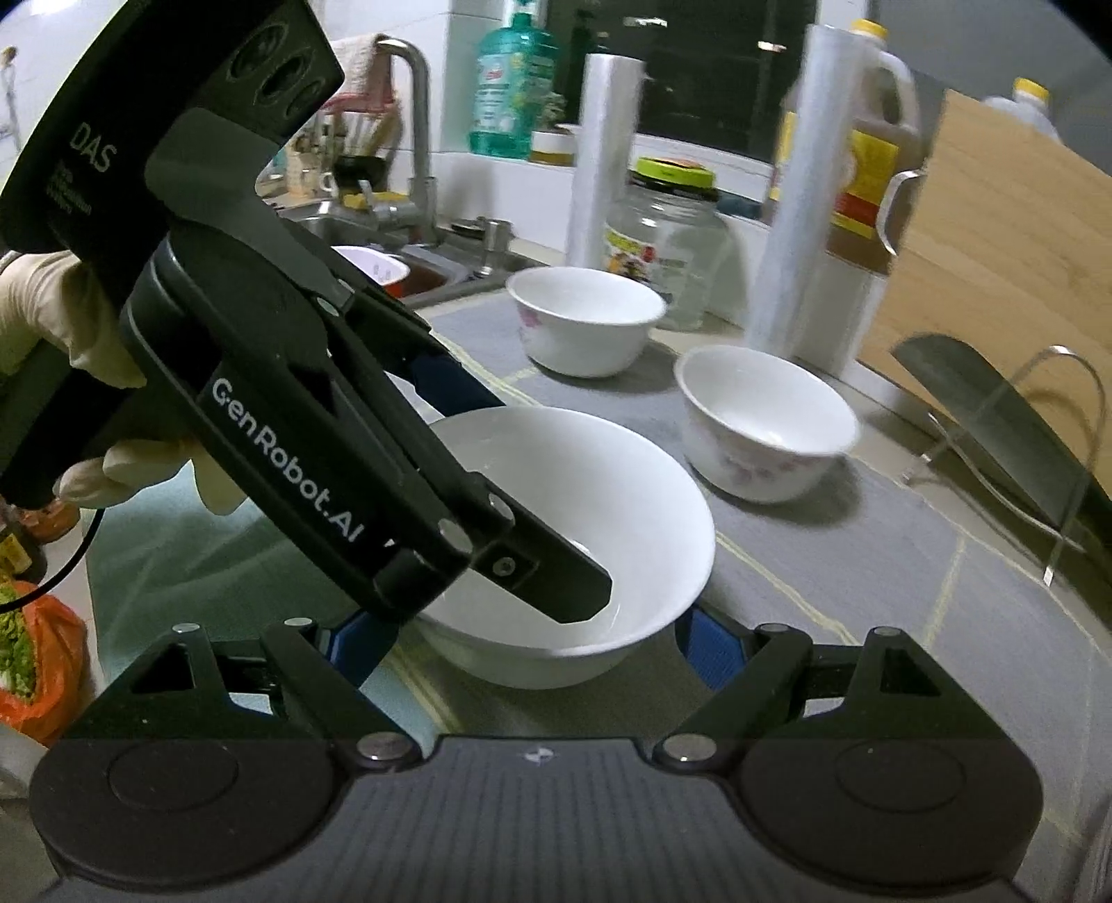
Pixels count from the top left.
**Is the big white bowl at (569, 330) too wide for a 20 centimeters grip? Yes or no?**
no

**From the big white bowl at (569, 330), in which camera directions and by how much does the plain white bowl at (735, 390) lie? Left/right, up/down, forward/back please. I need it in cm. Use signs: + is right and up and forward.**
[+10.4, -3.5, -0.4]

